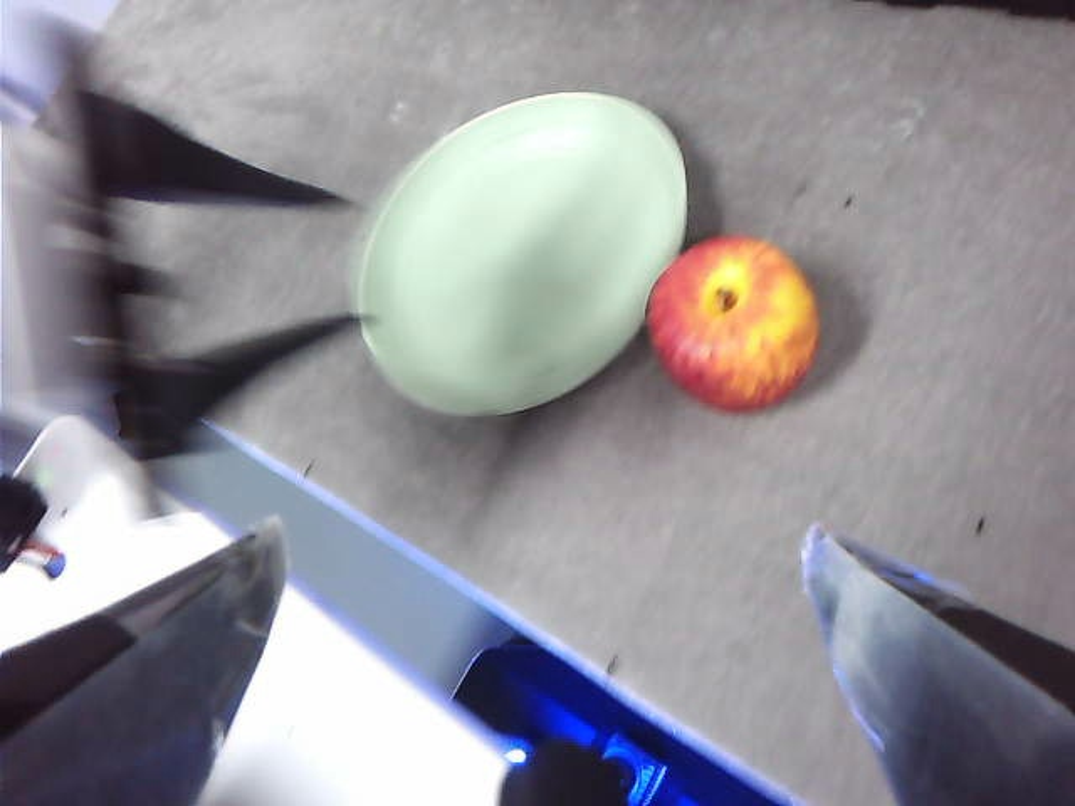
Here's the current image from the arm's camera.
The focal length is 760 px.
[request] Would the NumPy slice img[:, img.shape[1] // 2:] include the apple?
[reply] Yes.
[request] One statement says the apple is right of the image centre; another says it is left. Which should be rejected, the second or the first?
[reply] The second.
